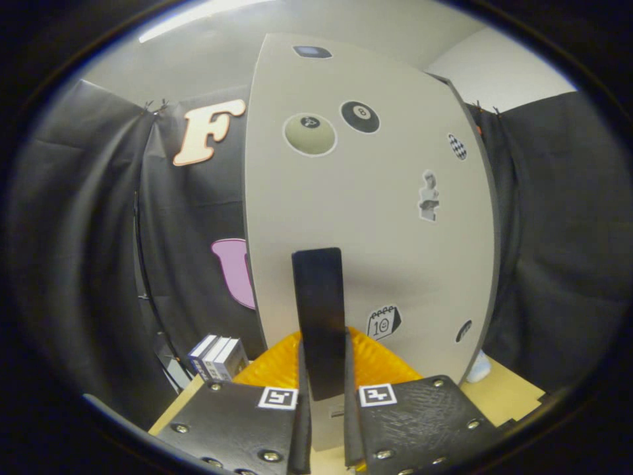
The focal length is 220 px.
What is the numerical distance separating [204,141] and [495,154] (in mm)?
1190

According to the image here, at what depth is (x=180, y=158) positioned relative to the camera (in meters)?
0.622

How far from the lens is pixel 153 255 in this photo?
2.086ft

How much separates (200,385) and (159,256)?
1.813ft

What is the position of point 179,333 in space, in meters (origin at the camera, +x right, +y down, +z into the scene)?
(-0.552, 0.424, 0.649)

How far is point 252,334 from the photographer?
657 mm

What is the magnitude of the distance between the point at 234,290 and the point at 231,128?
2.058 ft

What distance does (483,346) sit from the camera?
72.8cm

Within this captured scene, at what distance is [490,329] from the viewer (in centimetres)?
71.9

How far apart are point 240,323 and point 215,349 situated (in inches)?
8.18

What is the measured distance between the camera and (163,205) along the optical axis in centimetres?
63.5

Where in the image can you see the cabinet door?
[362, 218]

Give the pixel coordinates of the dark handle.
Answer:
(317, 316)

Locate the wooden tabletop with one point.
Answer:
[513,392]

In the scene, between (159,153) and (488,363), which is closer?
(488,363)

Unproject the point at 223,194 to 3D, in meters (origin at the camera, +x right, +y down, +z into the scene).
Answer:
(-0.296, -0.159, 0.635)

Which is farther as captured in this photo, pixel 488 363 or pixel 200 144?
pixel 200 144

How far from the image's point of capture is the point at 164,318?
64.0 centimetres

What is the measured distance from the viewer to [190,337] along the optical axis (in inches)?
25.71

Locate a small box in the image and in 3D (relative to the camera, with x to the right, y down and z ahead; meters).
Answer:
[222, 359], at (-0.235, 0.336, 0.409)
